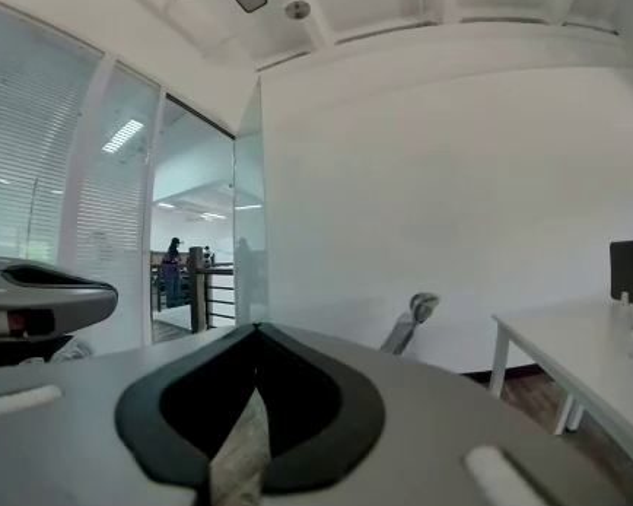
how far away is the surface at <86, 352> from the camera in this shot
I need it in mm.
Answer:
631
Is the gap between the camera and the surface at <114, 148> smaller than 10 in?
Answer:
no
